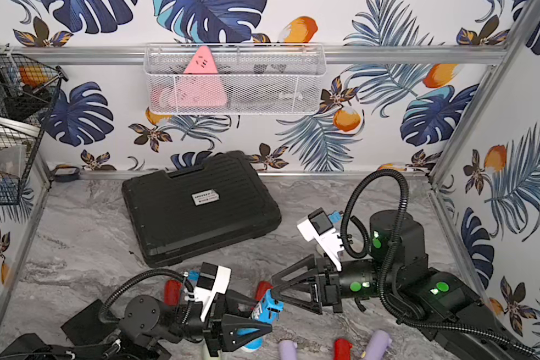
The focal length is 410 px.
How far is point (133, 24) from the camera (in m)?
0.917
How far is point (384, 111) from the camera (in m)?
1.109
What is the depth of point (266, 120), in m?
1.132
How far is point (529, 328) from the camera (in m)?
0.898
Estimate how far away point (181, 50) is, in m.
0.944
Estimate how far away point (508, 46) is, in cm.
93.0
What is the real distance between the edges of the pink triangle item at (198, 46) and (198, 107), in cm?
13.0
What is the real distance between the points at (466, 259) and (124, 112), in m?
1.010
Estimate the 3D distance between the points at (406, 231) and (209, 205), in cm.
61.0
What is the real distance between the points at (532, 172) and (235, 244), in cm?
68.5
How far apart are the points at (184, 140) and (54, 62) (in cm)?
39.7
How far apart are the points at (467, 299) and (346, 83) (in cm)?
68.4
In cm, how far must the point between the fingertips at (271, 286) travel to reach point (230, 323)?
9.0
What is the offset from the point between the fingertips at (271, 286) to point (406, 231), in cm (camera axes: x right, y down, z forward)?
16.4, -9.0, -11.4
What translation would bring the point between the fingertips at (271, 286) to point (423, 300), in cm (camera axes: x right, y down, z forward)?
17.9, -0.2, -13.0
